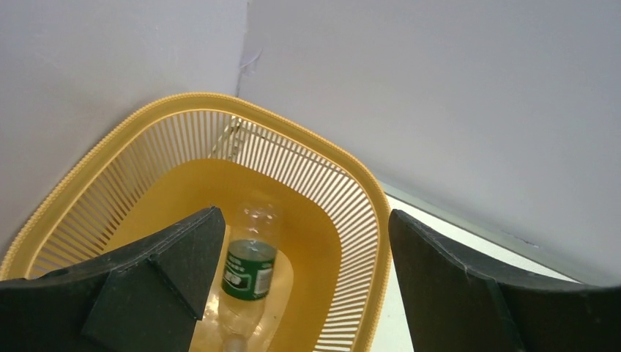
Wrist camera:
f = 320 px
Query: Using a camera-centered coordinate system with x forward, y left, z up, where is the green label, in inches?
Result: (15.7, 3.4, -4.9)
